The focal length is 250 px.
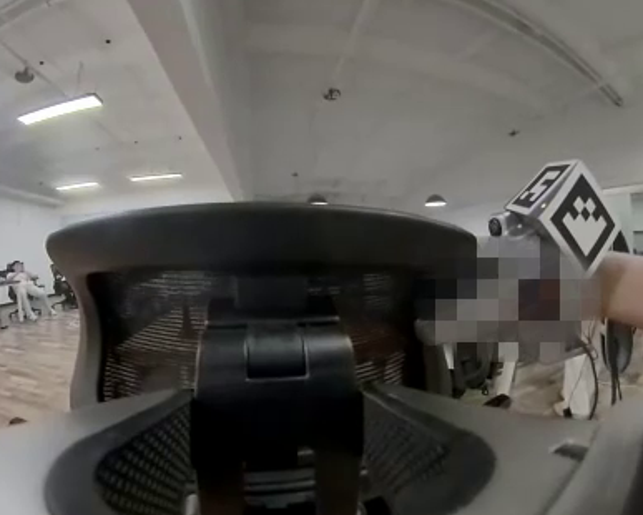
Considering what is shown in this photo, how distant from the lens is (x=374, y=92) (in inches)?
130.36

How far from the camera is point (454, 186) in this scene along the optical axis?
6098 mm

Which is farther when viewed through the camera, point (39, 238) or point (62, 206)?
point (62, 206)

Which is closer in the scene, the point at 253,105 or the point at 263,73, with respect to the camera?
the point at 263,73

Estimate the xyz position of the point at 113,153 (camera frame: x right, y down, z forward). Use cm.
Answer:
(-440.2, -241.1, 408.0)

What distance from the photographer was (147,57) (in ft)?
6.738

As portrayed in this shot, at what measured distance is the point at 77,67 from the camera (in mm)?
1683

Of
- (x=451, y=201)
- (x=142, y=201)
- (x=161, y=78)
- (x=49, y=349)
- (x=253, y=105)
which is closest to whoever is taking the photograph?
(x=49, y=349)

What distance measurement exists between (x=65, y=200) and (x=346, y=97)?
669.3 cm

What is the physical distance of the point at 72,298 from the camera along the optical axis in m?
3.507

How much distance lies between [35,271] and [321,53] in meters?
6.822

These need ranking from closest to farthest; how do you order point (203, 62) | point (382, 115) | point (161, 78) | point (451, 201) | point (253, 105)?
point (203, 62) < point (161, 78) < point (253, 105) < point (382, 115) < point (451, 201)

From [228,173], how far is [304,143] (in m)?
2.366

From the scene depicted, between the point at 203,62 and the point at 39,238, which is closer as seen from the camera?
the point at 203,62

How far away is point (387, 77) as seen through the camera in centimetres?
298.9

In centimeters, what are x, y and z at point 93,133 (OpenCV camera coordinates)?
(-403.8, -243.0, 316.5)

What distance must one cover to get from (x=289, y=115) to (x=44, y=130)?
442.5cm

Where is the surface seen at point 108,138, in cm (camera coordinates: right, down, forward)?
(-396.0, -243.3, 349.3)

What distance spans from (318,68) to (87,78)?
3007 mm

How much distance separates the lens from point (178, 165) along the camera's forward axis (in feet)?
17.021

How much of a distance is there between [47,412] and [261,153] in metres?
5.264

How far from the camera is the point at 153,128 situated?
12.011ft

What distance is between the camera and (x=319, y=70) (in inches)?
110.33
